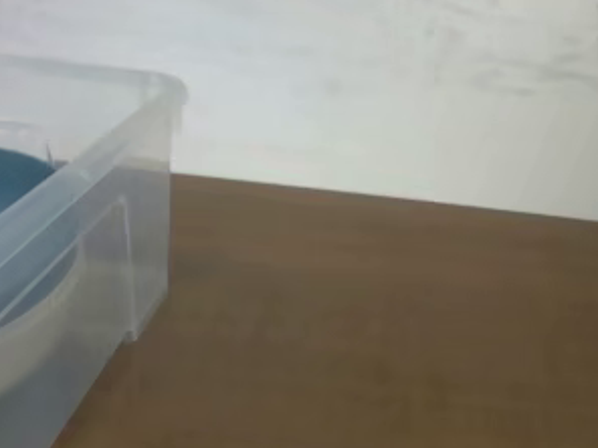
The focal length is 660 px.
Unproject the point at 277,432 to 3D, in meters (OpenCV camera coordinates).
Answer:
(-0.010, 0.109, 0.342)

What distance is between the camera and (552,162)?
58.2 centimetres

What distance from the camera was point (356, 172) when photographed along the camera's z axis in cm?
62.4

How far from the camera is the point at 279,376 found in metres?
0.383

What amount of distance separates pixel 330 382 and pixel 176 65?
0.350m

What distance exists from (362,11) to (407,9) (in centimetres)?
3.7

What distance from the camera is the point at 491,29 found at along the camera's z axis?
0.546 m

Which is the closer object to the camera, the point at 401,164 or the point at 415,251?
the point at 415,251

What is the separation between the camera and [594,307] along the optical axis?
17.79 inches

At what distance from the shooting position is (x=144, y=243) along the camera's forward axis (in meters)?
0.402

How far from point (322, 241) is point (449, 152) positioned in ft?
0.508

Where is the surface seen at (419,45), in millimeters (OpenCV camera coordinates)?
(104, -153, 565)

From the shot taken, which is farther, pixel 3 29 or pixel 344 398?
pixel 3 29

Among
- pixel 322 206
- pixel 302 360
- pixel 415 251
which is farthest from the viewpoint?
pixel 322 206

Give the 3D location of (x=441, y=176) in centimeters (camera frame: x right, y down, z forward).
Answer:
(13.5, -4.5, 60.9)

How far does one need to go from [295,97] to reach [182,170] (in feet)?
0.435

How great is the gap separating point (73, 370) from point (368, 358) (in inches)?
6.34

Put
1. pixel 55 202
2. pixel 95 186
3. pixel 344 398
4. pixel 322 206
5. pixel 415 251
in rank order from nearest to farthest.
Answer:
1. pixel 55 202
2. pixel 95 186
3. pixel 344 398
4. pixel 415 251
5. pixel 322 206

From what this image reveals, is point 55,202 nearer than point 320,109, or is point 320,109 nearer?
point 55,202

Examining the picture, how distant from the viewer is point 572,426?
1.119 ft

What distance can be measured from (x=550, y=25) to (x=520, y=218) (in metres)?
0.172

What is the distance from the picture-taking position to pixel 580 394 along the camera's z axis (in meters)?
0.364

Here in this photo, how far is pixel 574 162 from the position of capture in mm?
578
